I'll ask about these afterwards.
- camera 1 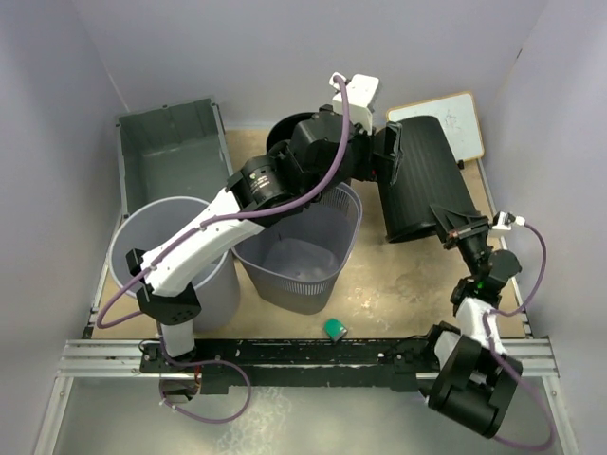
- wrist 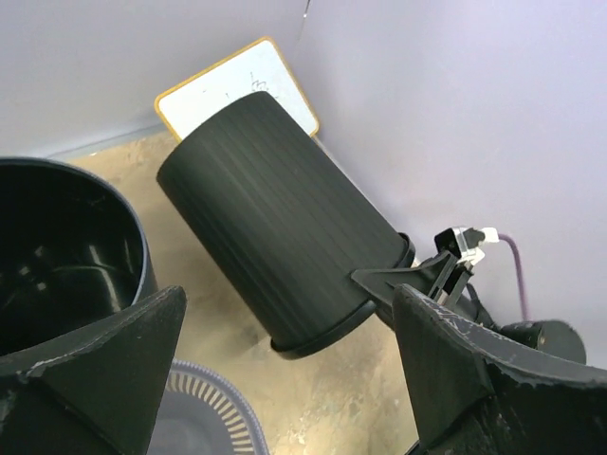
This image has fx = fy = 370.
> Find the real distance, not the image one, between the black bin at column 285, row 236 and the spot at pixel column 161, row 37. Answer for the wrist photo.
44.4 cm
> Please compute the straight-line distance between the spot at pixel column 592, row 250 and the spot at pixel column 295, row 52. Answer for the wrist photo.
67.3 cm
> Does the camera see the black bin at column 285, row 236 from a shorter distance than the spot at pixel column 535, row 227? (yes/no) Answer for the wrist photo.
yes
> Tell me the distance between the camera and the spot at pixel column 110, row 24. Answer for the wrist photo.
53.9 cm
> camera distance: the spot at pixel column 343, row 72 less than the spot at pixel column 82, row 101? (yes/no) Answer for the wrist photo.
no
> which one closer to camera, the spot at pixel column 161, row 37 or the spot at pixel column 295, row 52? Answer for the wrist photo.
the spot at pixel column 161, row 37
